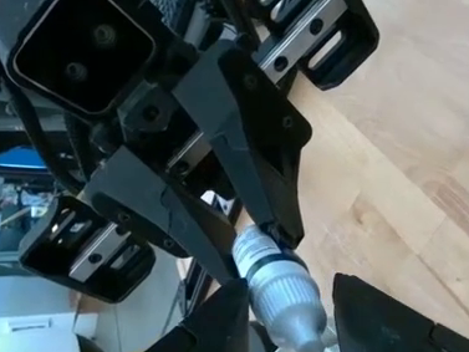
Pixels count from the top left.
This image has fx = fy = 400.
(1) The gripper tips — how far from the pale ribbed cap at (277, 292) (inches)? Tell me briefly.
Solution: The gap is 0.4 in.
